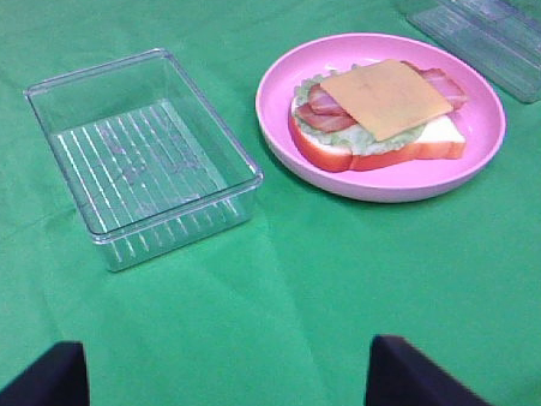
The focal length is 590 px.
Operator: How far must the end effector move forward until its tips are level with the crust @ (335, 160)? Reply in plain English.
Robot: The approach-axis offset between the TCP and the crust @ (335, 160) is 373 mm.
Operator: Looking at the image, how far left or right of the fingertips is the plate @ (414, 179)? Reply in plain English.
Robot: For the fingers to line up with the plate, the hand should shift 162 mm to the right.
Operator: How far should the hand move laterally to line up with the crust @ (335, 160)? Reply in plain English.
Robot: Measured left/right from the fingertips, the crust @ (335, 160) sits 97 mm to the right.
